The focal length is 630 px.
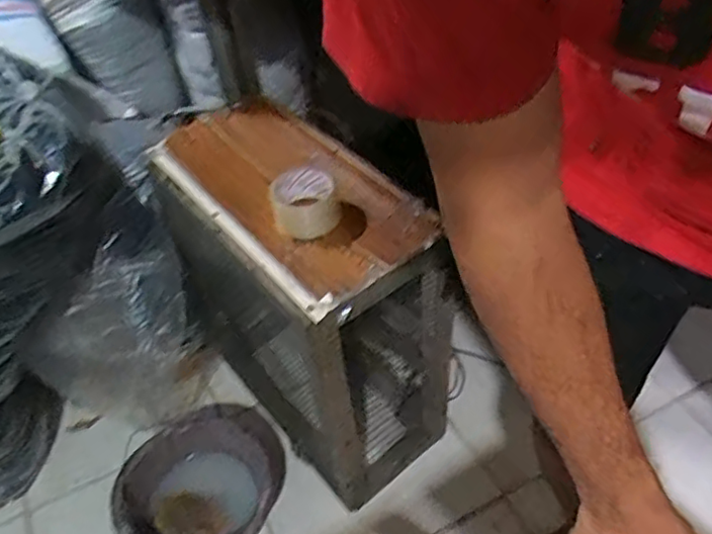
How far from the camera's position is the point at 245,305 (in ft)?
4.632

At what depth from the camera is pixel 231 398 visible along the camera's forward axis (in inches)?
53.95

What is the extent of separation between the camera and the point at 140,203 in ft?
3.374

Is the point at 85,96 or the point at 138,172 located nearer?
the point at 138,172

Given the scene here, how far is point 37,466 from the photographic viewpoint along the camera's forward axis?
1223 millimetres

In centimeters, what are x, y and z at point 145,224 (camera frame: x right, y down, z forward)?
(-35.0, -7.1, 103.9)

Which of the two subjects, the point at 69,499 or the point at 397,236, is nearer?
the point at 397,236

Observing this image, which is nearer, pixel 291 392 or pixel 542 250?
pixel 542 250

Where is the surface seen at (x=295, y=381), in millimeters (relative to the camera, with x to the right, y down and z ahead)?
(-127, 242, 1332)

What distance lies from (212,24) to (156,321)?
67.9 centimetres

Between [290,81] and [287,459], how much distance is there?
98.3 centimetres

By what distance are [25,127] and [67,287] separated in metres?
0.266

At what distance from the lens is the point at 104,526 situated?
3.913ft

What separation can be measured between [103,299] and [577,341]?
937 mm

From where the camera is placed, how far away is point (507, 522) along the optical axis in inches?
44.21

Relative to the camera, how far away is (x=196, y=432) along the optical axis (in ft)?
3.764

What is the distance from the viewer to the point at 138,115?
1.571m

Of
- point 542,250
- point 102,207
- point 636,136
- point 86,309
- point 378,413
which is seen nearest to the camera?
point 542,250

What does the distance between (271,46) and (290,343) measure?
2.409 ft

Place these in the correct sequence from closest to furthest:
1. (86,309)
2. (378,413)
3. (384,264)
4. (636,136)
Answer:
(636,136) < (384,264) < (86,309) < (378,413)

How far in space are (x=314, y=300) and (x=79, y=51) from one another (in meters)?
1.122

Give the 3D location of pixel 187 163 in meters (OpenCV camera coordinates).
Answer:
(-0.252, -0.155, 0.937)

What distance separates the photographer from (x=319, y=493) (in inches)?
46.50
